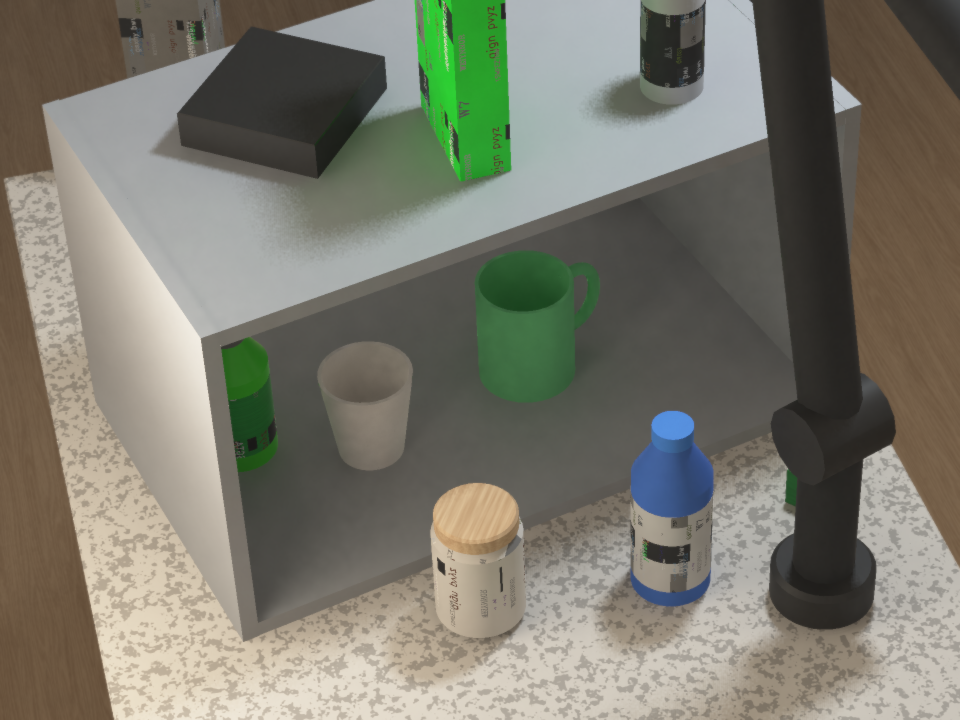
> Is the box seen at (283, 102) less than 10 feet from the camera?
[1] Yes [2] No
1
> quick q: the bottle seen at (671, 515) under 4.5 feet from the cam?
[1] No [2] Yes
1
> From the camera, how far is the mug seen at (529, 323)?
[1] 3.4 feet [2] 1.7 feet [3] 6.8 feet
3
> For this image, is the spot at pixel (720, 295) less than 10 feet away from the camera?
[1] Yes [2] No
1
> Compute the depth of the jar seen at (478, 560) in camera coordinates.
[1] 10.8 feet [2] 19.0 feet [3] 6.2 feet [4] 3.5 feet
3
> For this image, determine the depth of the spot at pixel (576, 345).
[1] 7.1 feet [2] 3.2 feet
1
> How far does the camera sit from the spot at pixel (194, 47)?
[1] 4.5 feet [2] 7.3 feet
2
